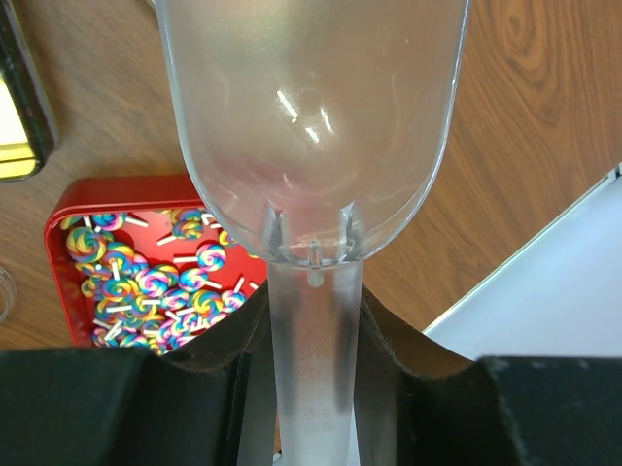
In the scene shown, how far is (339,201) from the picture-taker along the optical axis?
0.089 meters

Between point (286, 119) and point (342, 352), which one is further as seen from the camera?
point (342, 352)

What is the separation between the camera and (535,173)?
43.5cm

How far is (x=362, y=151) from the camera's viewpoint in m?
0.086

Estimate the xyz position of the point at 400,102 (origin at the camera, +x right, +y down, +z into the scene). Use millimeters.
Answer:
(18, -30, 84)

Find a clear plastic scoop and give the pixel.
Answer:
(311, 117)

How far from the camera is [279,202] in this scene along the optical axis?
0.086 meters

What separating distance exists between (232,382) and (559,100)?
461 millimetres

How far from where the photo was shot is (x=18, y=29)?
0.710 feet

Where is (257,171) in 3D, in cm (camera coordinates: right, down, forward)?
(-1.3, -1.5, 8.3)

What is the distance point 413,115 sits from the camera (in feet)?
0.283

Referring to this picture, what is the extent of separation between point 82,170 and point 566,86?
45.6 cm

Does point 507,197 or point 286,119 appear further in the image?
point 507,197

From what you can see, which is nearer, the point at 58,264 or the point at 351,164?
the point at 351,164

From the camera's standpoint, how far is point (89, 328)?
0.321 m

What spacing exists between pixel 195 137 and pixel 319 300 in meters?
0.049

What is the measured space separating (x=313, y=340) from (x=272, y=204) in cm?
4.1

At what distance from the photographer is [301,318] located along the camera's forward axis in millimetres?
101
